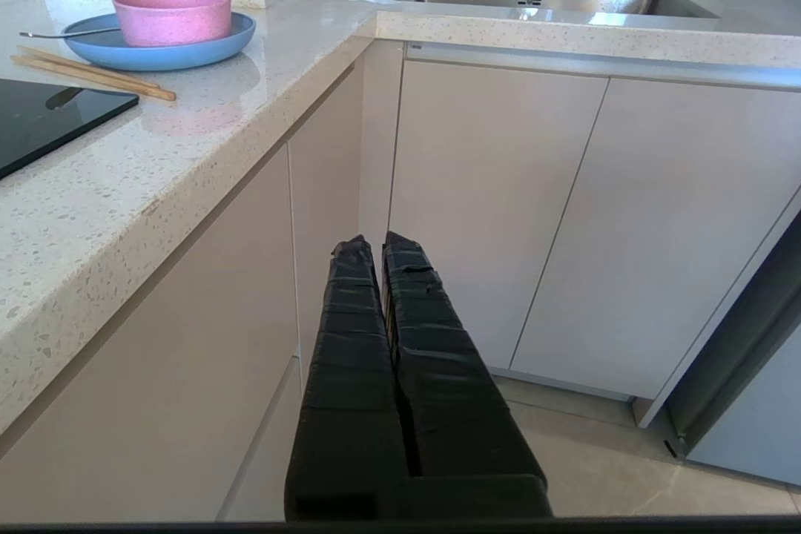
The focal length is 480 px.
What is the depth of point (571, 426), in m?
1.057
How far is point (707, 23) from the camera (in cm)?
66.5
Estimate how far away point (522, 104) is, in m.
0.748
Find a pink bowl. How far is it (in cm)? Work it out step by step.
Pixel: (161, 23)
Opposite edges: (119, 23), (231, 23)
Apparent size = 231 − 119 = 112 px
Actual size ≈ 10.1 cm
Depth = focal length × actual size / apparent size = 480 × 10.1 / 112 = 43.3 cm
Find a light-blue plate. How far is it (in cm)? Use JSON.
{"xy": [101, 49], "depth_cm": 42.8}
